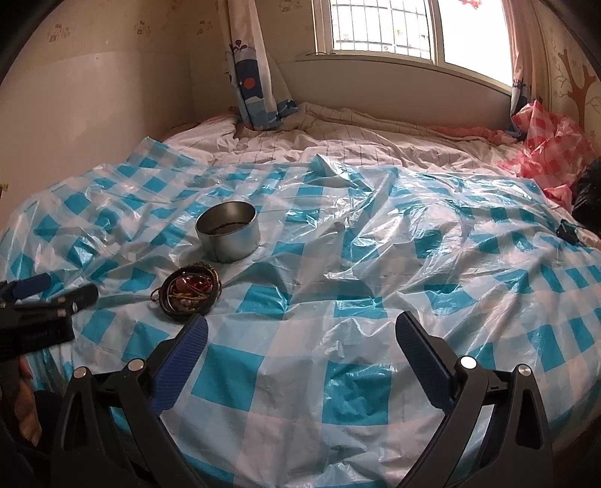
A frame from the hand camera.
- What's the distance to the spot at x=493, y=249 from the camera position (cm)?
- About 27.2cm.
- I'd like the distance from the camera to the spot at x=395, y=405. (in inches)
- Somewhere near 5.7in.
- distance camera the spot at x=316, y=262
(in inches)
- I'd estimate 11.7in.
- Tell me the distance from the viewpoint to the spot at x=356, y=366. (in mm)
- It's roughly 172mm from the lens.
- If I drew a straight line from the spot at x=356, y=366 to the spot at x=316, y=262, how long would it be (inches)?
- Somewhere around 6.0in.
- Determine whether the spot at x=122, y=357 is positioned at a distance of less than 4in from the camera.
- no
